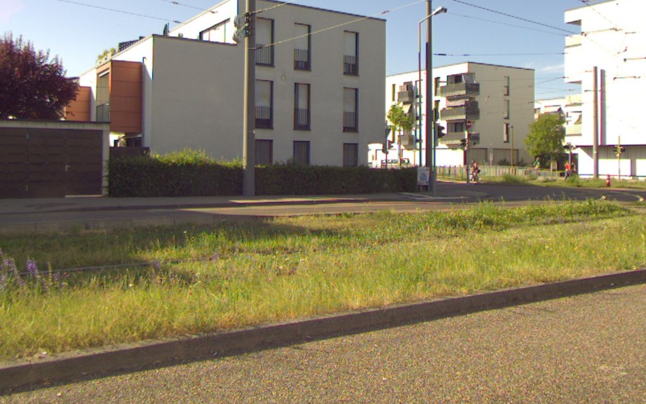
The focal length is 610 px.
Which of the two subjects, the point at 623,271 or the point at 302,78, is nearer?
the point at 623,271

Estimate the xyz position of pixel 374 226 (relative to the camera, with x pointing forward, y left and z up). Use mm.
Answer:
(12621, -1012, -466)

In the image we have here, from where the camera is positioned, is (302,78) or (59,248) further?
(302,78)

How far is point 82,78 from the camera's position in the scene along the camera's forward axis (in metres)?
36.8

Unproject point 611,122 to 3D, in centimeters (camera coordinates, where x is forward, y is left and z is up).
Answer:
(6031, -2699, 736)

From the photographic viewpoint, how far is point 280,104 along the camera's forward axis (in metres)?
30.1

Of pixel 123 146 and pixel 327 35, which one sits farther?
pixel 327 35

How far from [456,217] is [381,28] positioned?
22.2 metres

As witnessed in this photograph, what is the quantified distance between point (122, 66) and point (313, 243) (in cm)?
1938

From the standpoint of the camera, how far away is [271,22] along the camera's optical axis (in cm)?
2950

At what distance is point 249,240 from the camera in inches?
408

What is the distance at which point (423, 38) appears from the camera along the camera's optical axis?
3385 cm

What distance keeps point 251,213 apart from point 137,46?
1563 cm

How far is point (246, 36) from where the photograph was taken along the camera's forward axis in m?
23.9

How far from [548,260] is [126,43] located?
2528 centimetres

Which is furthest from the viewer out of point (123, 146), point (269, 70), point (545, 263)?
point (269, 70)

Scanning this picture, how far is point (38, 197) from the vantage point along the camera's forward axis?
61.0ft

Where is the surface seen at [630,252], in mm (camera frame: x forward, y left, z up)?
(8534, -3978, -602)

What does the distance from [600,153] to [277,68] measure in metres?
44.8

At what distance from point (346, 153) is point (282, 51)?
6.53 metres

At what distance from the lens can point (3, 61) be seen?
26.1 meters

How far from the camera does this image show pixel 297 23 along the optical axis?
100 ft

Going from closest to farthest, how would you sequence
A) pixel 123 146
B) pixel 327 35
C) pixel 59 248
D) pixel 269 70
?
pixel 59 248, pixel 123 146, pixel 269 70, pixel 327 35
